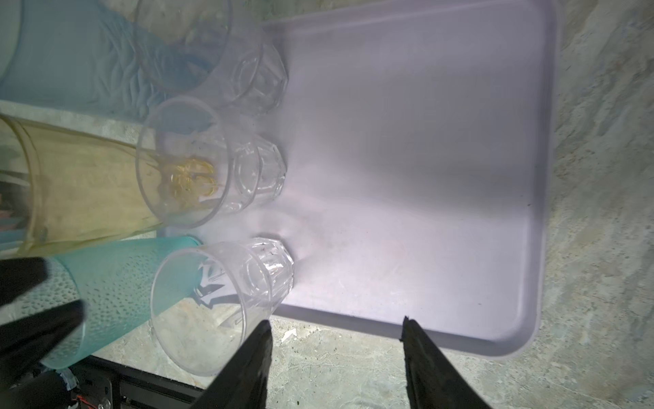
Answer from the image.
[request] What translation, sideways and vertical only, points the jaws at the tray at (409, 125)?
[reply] Adjust 0.067 meters right and 0.053 meters up.
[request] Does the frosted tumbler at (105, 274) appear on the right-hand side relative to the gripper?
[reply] nope
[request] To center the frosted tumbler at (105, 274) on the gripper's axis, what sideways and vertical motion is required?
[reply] You'd move 0.162 meters left and 0.029 meters down.
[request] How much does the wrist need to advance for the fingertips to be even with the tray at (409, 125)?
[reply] Something like 0.143 meters.
